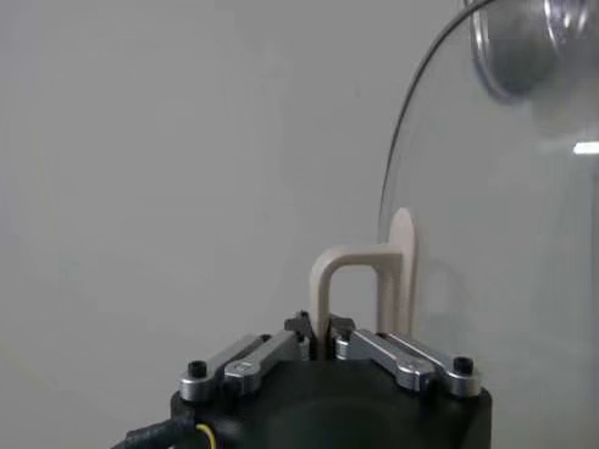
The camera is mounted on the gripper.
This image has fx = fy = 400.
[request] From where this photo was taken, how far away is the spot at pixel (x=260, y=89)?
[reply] approximately 23.6 inches
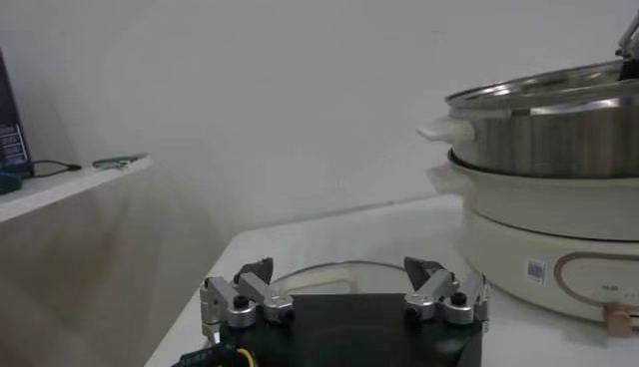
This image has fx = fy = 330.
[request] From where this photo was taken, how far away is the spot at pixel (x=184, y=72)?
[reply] approximately 25.8 inches
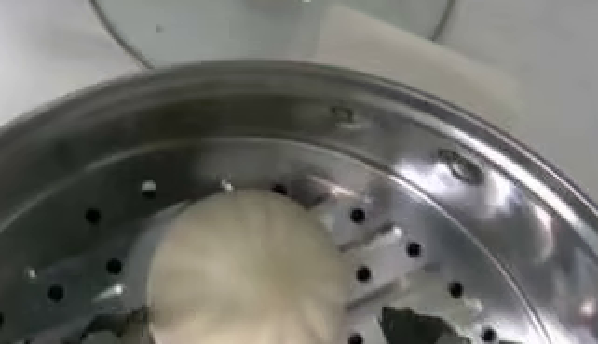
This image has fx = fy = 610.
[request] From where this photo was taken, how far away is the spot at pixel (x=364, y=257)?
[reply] approximately 10.1 inches
